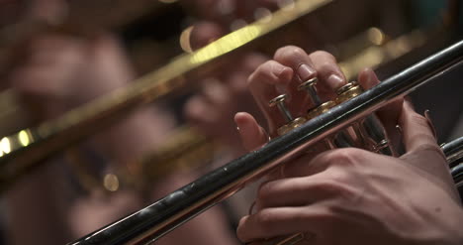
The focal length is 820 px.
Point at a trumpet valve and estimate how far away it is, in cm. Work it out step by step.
Position in the image: (286, 115)
Endpoints: (277, 96), (293, 128)
Size in the image = √((293 − 277)² + (128 − 96)²) = 36 px
Actual size ≈ 2.6 cm
Depth = focal length × actual size ÷ size in the image = 820 × 2.6 ÷ 36 = 59.2 cm
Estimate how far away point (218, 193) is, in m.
0.58
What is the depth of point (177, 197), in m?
0.58
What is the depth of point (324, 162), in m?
0.58
